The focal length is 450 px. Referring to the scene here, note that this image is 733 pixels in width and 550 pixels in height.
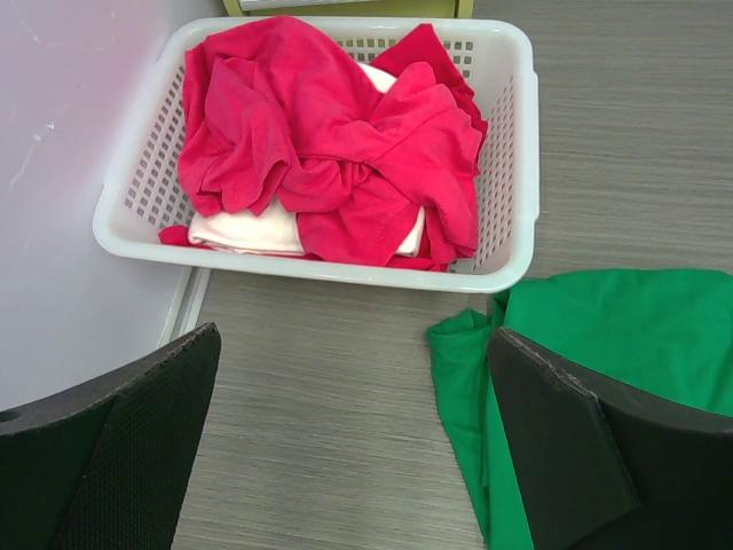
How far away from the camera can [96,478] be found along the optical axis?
78mm

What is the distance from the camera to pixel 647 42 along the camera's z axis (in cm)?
51.2

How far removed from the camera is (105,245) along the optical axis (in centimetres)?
35.8

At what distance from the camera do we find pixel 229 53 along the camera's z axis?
433mm

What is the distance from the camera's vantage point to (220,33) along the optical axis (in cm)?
43.1

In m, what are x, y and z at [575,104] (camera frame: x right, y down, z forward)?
(0.228, -0.189, 0.489)

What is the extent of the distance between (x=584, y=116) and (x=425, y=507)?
42.2 cm

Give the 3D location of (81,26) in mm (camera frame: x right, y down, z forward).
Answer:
(-219, -192, 341)

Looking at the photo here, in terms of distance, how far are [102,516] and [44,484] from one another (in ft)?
0.06

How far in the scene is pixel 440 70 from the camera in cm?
41.7

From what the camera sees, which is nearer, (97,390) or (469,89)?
(97,390)

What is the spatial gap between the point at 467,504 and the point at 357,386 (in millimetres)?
129

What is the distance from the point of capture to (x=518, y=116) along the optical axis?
1.202 ft

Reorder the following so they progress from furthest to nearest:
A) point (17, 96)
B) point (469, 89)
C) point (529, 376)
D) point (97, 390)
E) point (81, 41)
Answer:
1. point (469, 89)
2. point (81, 41)
3. point (17, 96)
4. point (529, 376)
5. point (97, 390)

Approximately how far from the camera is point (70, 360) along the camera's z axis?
361 mm

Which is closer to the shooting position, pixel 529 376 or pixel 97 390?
pixel 97 390

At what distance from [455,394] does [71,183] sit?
34.9cm

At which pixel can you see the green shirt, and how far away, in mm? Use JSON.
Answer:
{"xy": [462, 390], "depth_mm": 371}
